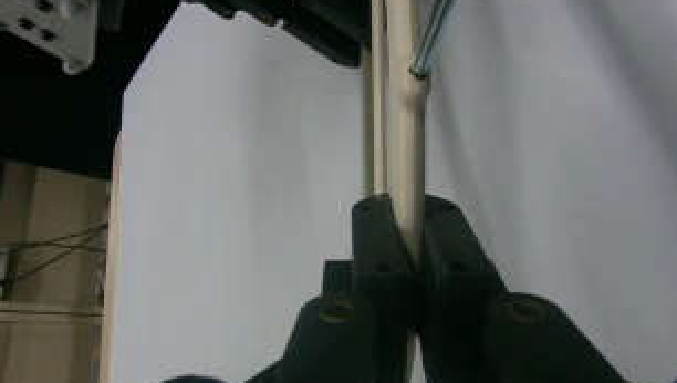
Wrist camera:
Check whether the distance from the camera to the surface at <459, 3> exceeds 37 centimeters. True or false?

false

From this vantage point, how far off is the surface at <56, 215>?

173.0 centimeters

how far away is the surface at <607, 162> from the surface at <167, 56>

48.9 centimeters

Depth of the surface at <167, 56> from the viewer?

53.3 centimeters

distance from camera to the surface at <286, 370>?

6.0 centimeters

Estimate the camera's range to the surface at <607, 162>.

14.9 centimeters

